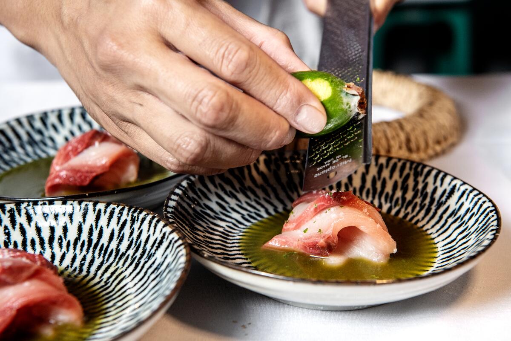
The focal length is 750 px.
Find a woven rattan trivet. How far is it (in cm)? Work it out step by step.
Pixel: (416, 123)
Edges: (287, 146), (460, 120)
Apparent span = sqrt((460 - 287)^2 + (146 - 120)^2) = 175 px
Actual span ≈ 11.3 cm
Distance = focal length * actual span / apparent span = 750 * 11.3 / 175 = 48.4 cm
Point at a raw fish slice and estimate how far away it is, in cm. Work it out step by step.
Pixel: (334, 229)
Edges: (284, 223), (390, 235)
Apparent span = sqrt((390 - 284)^2 + (235 - 223)^2) = 107 px
Actual span ≈ 4.9 cm
Distance = focal length * actual span / apparent span = 750 * 4.9 / 107 = 34.3 cm
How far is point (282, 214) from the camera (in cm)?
40.0
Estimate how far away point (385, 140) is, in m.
0.450
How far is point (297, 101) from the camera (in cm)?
31.9
